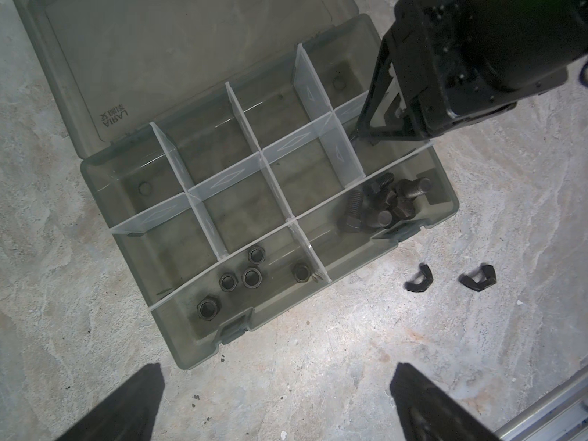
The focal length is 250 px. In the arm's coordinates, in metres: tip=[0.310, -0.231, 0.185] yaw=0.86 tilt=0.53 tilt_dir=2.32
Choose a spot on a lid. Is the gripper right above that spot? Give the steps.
Lid: pixel (129, 57)
Where the gripper would land: (270, 289)
Gap right in the image ≈ -0.150 m
Gap up in the image ≈ 0.234 m
Image right, in the arm's axes = (cos(yaw), sin(yaw)) = (cos(0.86), sin(0.86)) = (0.652, 0.758)
Image up, in the arm's axes = (-sin(yaw), cos(yaw)) = (-0.758, 0.652)
Move = gap right × image right + gap up × image up = -0.150 × (0.652, 0.758) + 0.234 × (-0.758, 0.652) = (-0.275, 0.039) m
Goal = tip + move = (0.310, -0.231) + (-0.275, 0.039) = (0.035, -0.192) m
Length of the move = √((-0.275)² + 0.039²) = 0.278 m
Lined up (within 0.02 m)? 0.278 ≥ 0.02, so no
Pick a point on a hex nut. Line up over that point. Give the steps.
Hex nut: pixel (251, 278)
Where the gripper would land: (270, 289)
Gap right in the image ≈ -0.020 m
Gap up in the image ≈ 0.012 m
Image right, in the arm's axes = (cos(yaw), sin(yaw)) = (cos(0.86), sin(0.86)) = (0.652, 0.758)
Image up, in the arm's axes = (-sin(yaw), cos(yaw)) = (-0.758, 0.652)
Move = gap right × image right + gap up × image up = -0.020 × (0.652, 0.758) + 0.012 × (-0.758, 0.652) = (-0.022, -0.007) m
Goal = tip + move = (0.310, -0.231) + (-0.022, -0.007) = (0.288, -0.238) m
Length of the move = √((-0.022)² + (-0.007)²) = 0.023 m
Lined up already (within 0.02 m)? 0.023 ≥ 0.02, so no
